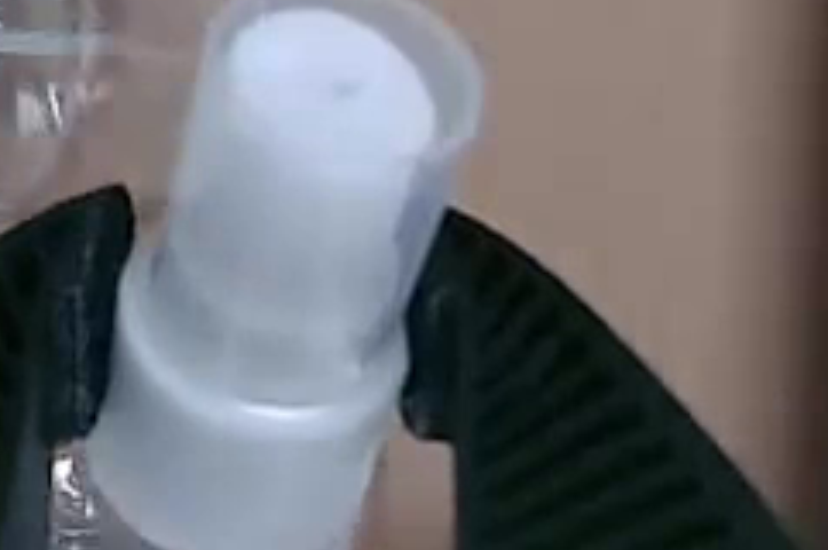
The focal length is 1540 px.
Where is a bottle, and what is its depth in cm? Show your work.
Position in the image: (204, 510)
Edges: (121, 292), (399, 381)
Apparent size = √((399 - 121)² + (381 - 292)²) = 292 px
Real size ≈ 2.4 cm
Depth = focal length × real size / apparent size = 1540 × 2.4 / 292 = 12.7 cm
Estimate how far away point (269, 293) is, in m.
0.122
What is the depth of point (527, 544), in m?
0.096
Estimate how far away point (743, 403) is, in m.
0.220
